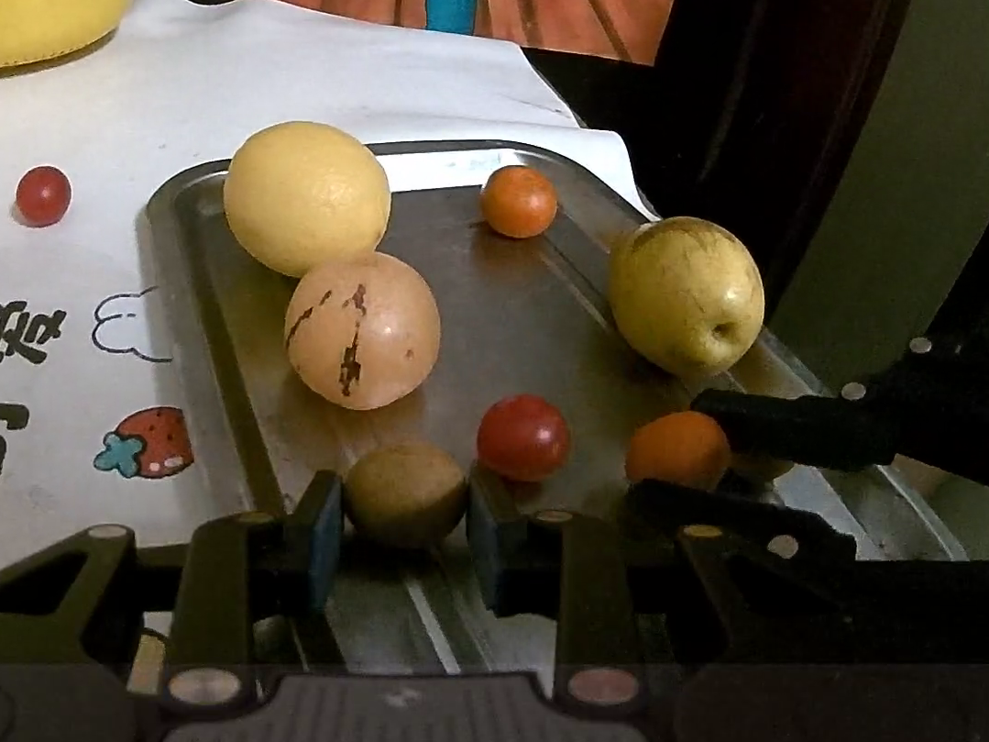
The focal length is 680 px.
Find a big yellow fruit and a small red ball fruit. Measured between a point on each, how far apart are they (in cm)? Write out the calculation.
Big yellow fruit: pixel (308, 194), depth ≈ 21.6 cm
Small red ball fruit: pixel (43, 194), depth ≈ 24.3 cm
Difference across the image ≈ 11.5 cm
Depth difference = 24.3 - 21.6 = 2.7 cm
Total distance = sqrt(difference across the image^2 + depth difference^2) = sqrt(11.5^2 + 2.7^2) = 11.8 cm
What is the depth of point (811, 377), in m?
0.215
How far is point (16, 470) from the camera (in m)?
0.163
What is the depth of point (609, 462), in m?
0.196
